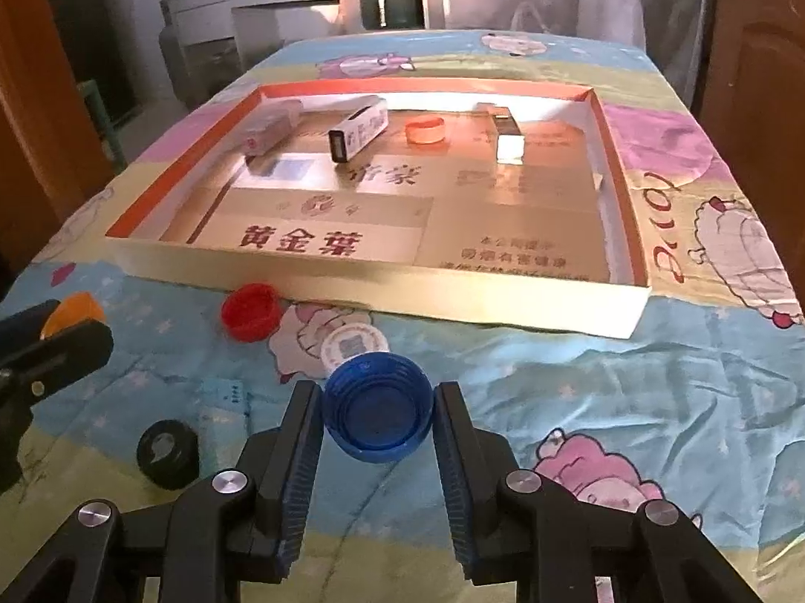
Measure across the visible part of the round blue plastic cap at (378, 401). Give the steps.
Physical size ≈ 3.0 cm
Edges: (378, 351), (378, 463)
Apparent size = 463 − 351 = 112 px
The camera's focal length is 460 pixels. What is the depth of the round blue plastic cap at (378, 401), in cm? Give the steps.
Depth = focal length × physical size / apparent size = 460 × 3.0 / 112 = 12.3 cm
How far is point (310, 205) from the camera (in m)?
0.286
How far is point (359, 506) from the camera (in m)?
0.153
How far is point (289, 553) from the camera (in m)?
0.071
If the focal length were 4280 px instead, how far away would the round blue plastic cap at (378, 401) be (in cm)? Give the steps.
Depth = focal length × physical size / apparent size = 4280 × 3.0 / 112 = 114.6 cm
